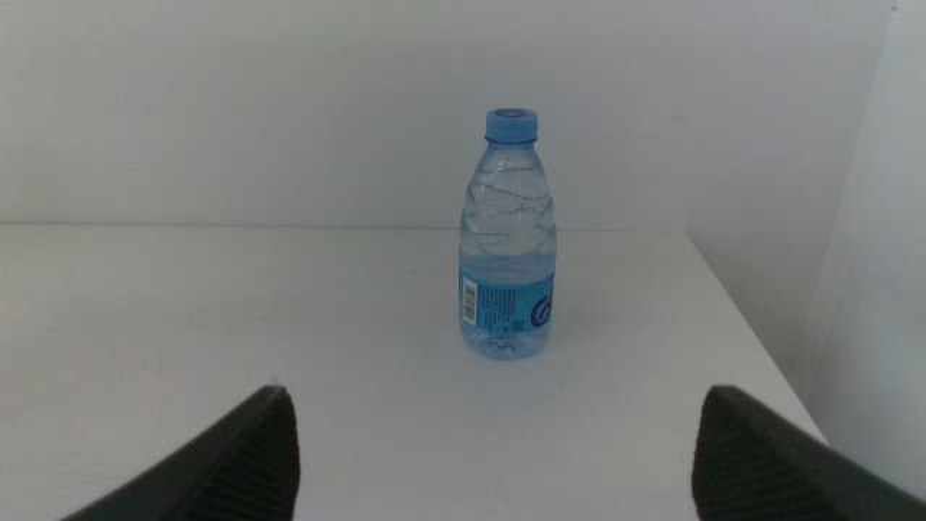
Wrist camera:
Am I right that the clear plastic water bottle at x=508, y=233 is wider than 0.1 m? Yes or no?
No
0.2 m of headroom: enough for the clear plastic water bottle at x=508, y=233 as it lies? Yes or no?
Yes
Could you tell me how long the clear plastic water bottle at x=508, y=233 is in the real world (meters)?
0.165
